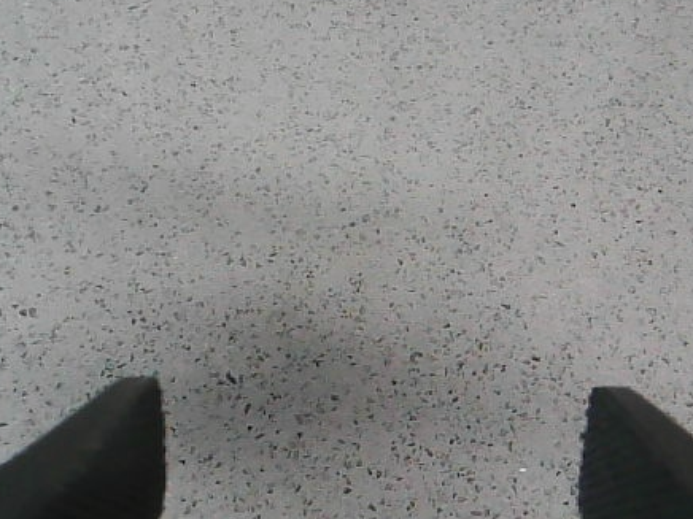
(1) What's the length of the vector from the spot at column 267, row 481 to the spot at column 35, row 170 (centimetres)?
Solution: 16.7
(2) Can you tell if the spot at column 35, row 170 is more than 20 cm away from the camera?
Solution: Yes
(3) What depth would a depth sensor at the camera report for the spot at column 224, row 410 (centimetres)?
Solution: 29.4
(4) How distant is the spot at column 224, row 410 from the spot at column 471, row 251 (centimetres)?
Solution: 11.9
